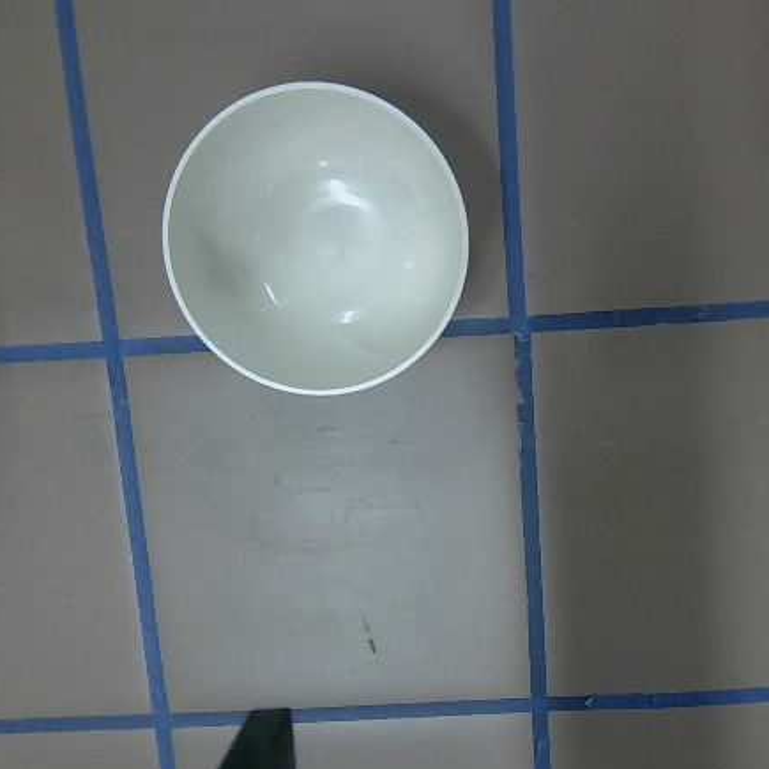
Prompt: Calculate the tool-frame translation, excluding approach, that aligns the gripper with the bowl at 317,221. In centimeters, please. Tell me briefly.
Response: It's 10.5 centimeters to the left and 13.9 centimeters up.

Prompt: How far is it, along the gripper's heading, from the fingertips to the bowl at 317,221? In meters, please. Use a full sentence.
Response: To be level with the bowl at 317,221, the gripper must still advance 0.321 meters.

